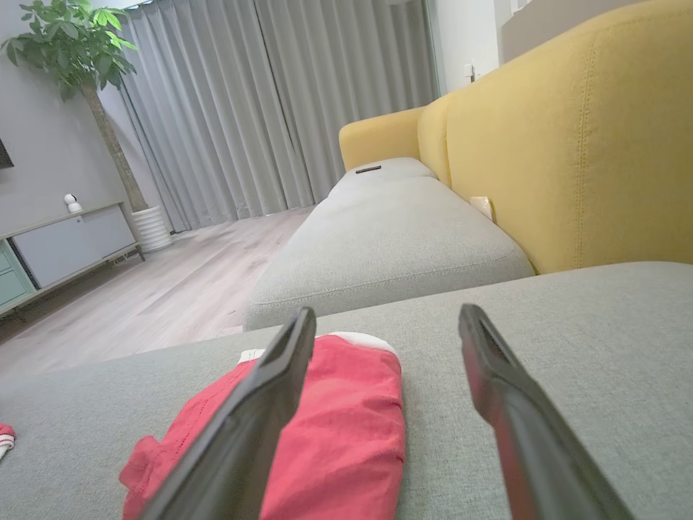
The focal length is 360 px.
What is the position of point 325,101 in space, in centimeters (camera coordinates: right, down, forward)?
(-19.8, -154.7, 364.9)

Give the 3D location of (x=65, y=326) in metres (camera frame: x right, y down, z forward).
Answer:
(-1.483, 0.353, 1.971)

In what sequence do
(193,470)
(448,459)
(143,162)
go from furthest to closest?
(143,162), (448,459), (193,470)

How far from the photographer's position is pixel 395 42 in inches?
134.80

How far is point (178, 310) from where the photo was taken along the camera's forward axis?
1750 mm

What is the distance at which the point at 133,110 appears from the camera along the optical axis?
12.528 ft

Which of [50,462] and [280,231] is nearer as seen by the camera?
[50,462]

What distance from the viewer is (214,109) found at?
3760mm

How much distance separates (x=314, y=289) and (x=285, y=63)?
3522 millimetres

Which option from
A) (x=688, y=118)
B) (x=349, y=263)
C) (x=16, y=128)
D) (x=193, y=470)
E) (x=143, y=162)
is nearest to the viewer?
(x=193, y=470)

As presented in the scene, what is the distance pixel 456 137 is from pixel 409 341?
115.1 centimetres

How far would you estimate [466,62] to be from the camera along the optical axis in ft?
7.213

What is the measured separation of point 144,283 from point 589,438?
2.628m

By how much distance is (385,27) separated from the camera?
3.399 meters

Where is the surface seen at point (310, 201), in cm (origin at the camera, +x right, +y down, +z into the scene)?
(-37.6, -62.9, 397.2)

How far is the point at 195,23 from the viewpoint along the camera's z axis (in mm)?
3541

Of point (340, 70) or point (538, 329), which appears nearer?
point (538, 329)

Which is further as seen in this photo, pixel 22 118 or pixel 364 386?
pixel 22 118

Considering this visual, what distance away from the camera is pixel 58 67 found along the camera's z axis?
9.438 feet

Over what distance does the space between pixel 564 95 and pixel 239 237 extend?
9.554ft

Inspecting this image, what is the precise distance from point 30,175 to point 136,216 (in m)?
0.728

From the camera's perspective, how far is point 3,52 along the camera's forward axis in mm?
2626

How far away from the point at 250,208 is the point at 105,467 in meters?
3.925
